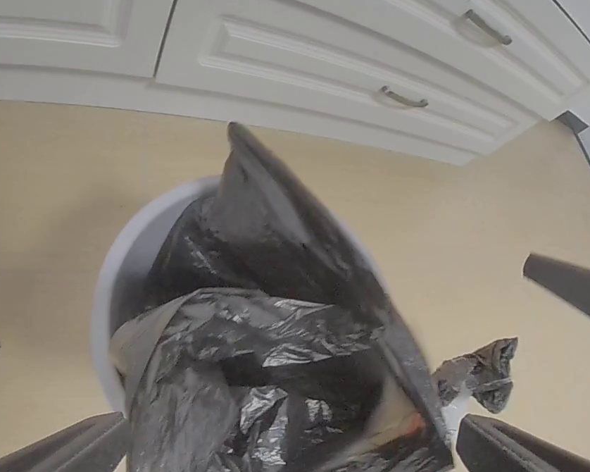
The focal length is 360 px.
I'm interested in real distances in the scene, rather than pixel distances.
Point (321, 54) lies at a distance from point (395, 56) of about 114 millimetres.
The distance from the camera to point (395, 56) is 501 millimetres.
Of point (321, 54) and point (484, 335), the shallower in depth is point (321, 54).
